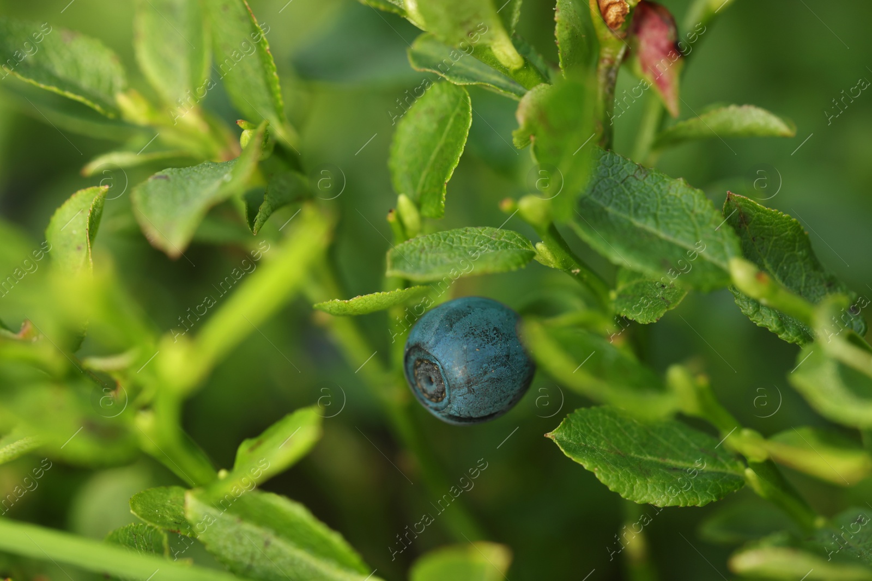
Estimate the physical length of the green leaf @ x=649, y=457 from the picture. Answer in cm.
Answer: Roughly 1.2 centimeters.
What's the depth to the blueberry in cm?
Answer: 6.9 centimeters from the camera.
